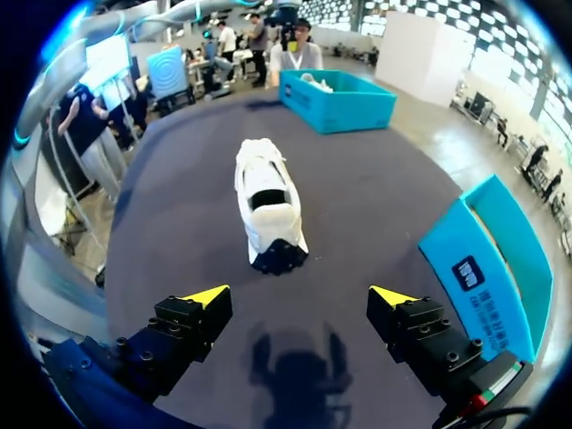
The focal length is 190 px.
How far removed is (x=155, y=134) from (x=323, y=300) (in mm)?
854

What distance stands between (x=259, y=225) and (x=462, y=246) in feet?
1.008

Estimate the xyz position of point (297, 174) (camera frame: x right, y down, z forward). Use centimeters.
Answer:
(2.5, -8.9, 42.2)

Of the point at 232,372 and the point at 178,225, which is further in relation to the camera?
the point at 178,225

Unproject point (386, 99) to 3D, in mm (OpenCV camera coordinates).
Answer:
(324, -388, 488)

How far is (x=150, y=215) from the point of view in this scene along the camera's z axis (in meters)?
0.363

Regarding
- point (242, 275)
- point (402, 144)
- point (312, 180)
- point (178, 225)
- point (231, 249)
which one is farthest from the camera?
point (402, 144)

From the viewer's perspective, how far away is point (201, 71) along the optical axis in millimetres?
3165

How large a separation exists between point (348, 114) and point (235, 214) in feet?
1.429

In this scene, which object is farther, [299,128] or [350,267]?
[299,128]

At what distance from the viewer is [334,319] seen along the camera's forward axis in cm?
23.9

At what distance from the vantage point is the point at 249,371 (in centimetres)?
19.4

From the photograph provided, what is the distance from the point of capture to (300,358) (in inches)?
8.14

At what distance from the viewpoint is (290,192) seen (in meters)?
0.277

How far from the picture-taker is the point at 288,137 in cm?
52.3

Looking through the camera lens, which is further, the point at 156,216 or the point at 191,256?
the point at 156,216

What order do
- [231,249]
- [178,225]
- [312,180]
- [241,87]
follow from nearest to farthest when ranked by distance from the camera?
[231,249], [178,225], [312,180], [241,87]

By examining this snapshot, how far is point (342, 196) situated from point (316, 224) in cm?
9.3

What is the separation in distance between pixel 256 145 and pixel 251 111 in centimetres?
44.2

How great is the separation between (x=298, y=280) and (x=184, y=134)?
24.66 inches

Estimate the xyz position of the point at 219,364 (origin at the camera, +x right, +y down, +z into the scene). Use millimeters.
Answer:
(-100, 211, 198)

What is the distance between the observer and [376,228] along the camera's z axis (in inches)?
13.08

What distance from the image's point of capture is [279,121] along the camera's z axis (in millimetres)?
592
